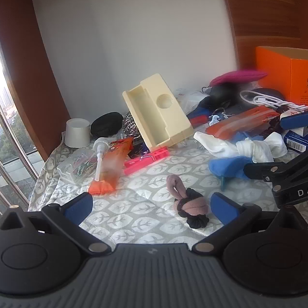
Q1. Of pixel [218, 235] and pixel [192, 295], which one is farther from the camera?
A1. pixel [218, 235]

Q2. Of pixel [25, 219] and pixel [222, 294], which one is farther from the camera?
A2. pixel [25, 219]

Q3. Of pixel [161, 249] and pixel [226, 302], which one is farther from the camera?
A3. pixel [161, 249]

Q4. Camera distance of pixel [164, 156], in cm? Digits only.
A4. 23.5

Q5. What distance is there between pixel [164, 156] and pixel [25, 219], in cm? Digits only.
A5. 18.3

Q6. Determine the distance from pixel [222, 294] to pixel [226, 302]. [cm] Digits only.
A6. 0.3

